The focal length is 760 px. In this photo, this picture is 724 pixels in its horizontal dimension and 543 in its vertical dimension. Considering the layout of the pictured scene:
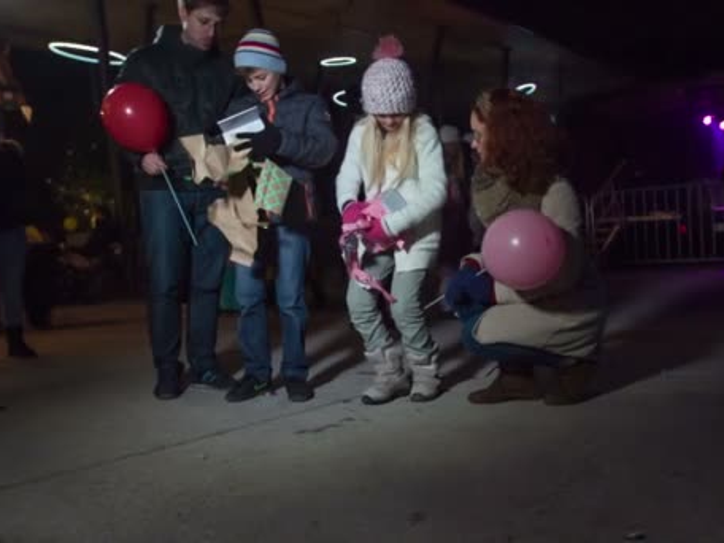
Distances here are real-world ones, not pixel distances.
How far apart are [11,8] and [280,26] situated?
288 centimetres

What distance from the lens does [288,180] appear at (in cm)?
318

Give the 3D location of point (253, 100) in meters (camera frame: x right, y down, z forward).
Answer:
(-0.46, -0.73, 3.26)

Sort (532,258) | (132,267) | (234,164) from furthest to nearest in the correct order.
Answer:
(132,267) → (234,164) → (532,258)

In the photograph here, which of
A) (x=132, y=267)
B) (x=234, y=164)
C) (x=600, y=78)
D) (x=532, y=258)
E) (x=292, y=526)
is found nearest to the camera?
(x=292, y=526)

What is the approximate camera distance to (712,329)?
4.82m

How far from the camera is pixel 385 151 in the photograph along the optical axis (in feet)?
10.2

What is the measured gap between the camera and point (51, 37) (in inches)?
354

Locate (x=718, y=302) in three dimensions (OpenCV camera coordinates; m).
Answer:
(3.01, 0.26, 6.32)

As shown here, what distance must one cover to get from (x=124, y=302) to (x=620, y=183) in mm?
8325

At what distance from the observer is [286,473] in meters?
2.25

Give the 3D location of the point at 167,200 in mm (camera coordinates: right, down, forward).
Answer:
(-849, -309, 3339)

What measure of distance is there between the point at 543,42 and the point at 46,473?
9606 mm

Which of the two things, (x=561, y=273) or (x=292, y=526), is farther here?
(x=561, y=273)

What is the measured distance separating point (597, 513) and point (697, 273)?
8.78 meters

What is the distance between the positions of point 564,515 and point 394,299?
142 centimetres

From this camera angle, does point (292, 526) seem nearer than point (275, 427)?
Yes

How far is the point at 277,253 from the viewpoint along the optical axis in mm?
3307

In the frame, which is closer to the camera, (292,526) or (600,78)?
(292,526)

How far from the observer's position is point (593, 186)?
1254 centimetres

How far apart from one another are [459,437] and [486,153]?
1103mm

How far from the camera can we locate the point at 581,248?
2894 mm

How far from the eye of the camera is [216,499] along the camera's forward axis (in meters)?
2.06
